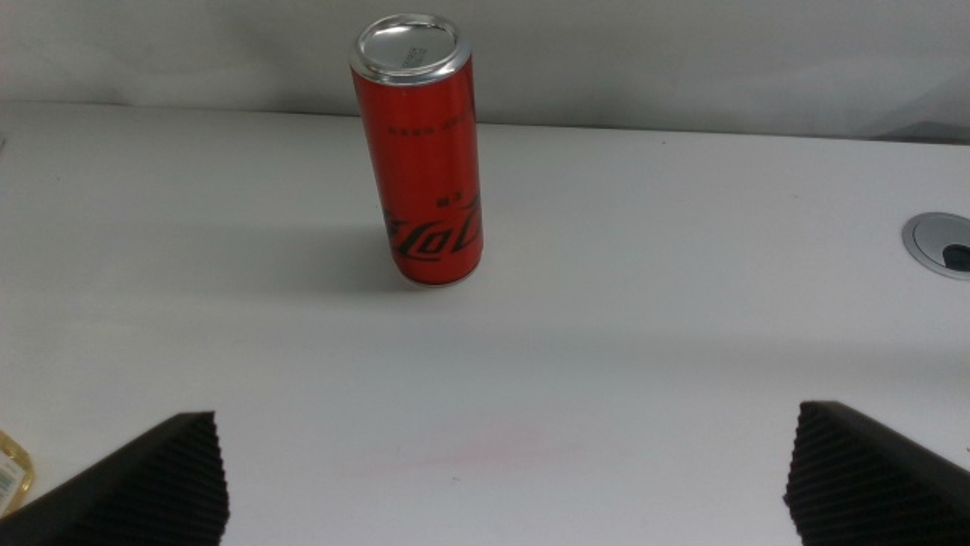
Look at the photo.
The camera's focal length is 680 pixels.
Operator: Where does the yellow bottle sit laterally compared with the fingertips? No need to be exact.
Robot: 24 centimetres to the left
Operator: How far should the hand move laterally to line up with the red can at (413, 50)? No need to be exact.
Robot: 4 centimetres to the left
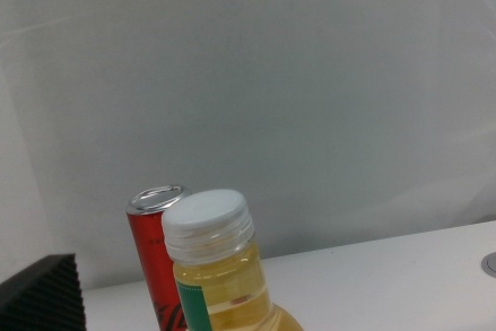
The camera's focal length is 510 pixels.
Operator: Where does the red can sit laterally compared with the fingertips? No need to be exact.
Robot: 11 centimetres to the left
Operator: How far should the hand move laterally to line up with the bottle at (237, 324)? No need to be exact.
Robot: 2 centimetres to the left
